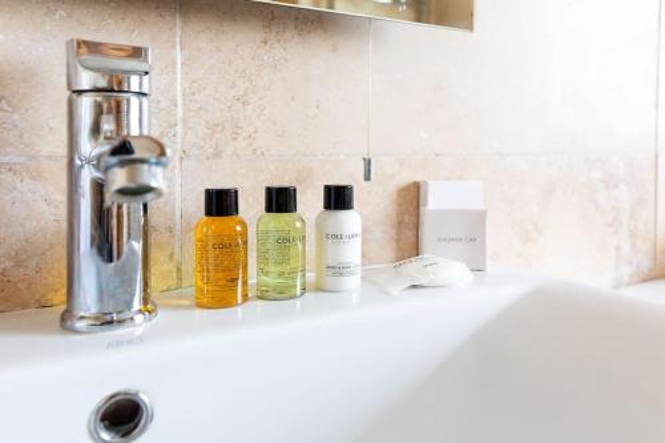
> Length of the straight line joining the white cardboard box located at <454, 221> and the green liquid bottle located at <281, 246>?
about 16.4 centimeters
> Identify the one closer to the camera: the white lotion bottle located at <338, 241> or the white cardboard box located at <454, 221>.
the white lotion bottle
> Of point <377, 162> and the green liquid bottle located at <281, 246>, which is a longer way from the camera?
point <377, 162>
> How far does the toiletry bottle located at <221, 252> lie from the point of view of this shot?
about 55.4 centimeters
> Point <652, 51> is it farther from camera than point <474, 337>? Return a boolean.
true
> Could you estimate how far point <399, 282> is from the camera?
about 60.5 centimeters
